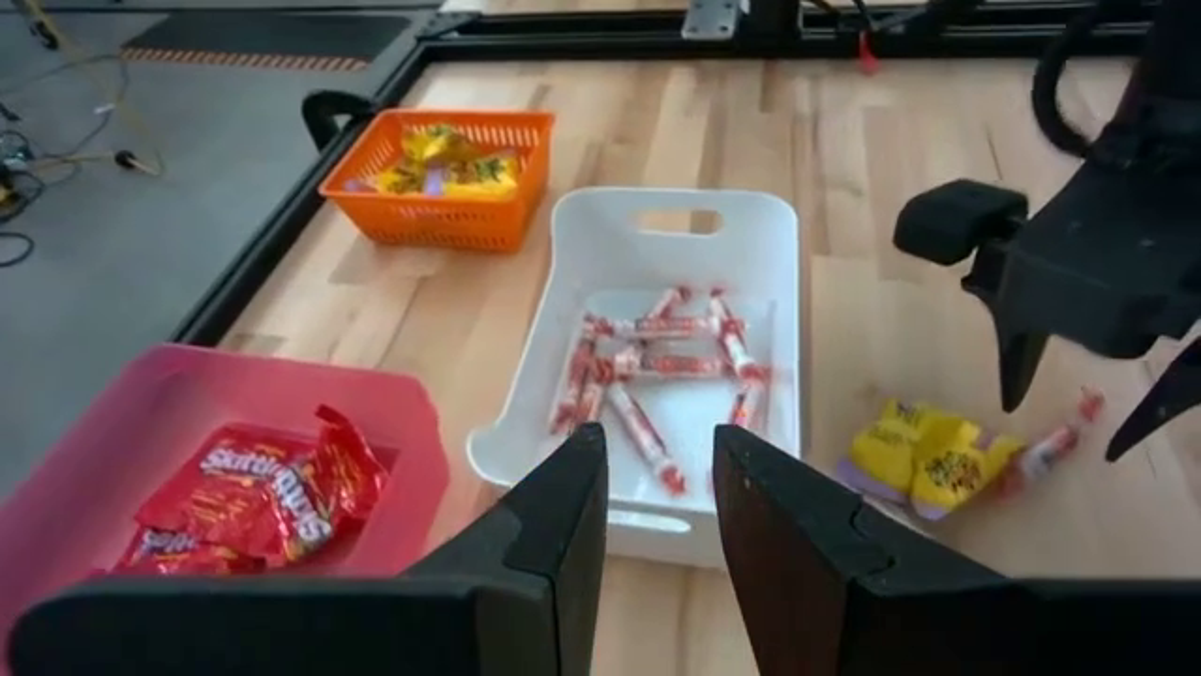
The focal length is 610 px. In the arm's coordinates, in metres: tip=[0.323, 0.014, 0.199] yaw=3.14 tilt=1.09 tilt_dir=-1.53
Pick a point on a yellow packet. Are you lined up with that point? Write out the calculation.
Yellow packet: at (965, 453)
Going straight down, the gripper lands: below the image
Gap right in the image ≈ 0.148 m
Gap up in the image ≈ 0.097 m
Image right, in the arm's axes = (cos(yaw), sin(yaw)) = (cos(3.14), sin(3.14)) = (-1.000, 0.002)
Image up, in the arm's axes = (-sin(yaw), cos(yaw)) = (-0.002, -1.000)
Move = gap right × image right + gap up × image up = 0.148 × (-1.000, 0.002) + 0.097 × (-0.002, -1.000) = (-0.148, -0.097) m
Goal = tip + move = (0.323, 0.014) + (-0.148, -0.097) = (0.175, -0.083) m
Distance to move = √((-0.148)² + (-0.097)²) = 0.177 m
Lined up (within 0.02 m)? 0.177 ≥ 0.02, so no
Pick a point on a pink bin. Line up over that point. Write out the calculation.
Pink bin: at (190, 387)
Going straight down, the gripper lands: below the image
Gap right in the image ≈ -0.271 m
Gap up in the image ≈ 0.162 m
Image right, in the arm's axes = (cos(yaw), sin(yaw)) = (cos(3.14), sin(3.14)) = (-1.000, 0.002)
Image up, in the arm's axes = (-sin(yaw), cos(yaw)) = (-0.002, -1.000)
Move = gap right × image right + gap up × image up = -0.271 × (-1.000, 0.002) + 0.162 × (-0.002, -1.000) = (0.271, -0.163) m
Goal = tip + move = (0.323, 0.014) + (0.271, -0.163) = (0.594, -0.149) m
Distance to move = √(0.271² + (-0.163)²) = 0.316 m
Already lined up (within 0.02 m)? 0.316 ≥ 0.02, so no
